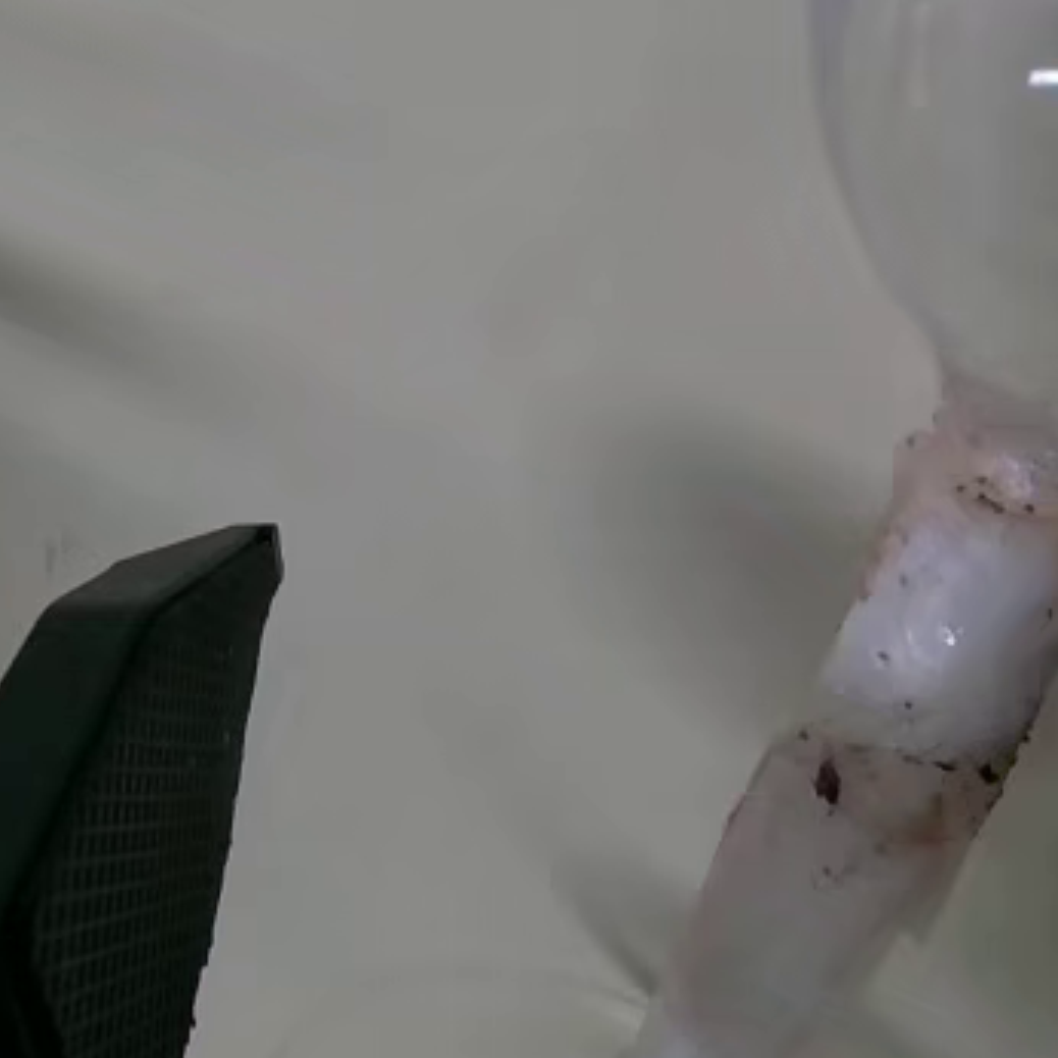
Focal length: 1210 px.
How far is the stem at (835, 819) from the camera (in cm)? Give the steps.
Real span: about 1.6 cm
Edges: (752, 773), (953, 884)
Span in pixels = sqrt((953 - 752)^2 + (884 - 773)^2) = 230 px
Depth = focal length * real span / span in pixels = 1210 * 1.6 / 230 = 8.4 cm
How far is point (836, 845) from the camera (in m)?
0.084
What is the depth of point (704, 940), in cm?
9.6
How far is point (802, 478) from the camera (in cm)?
13.6
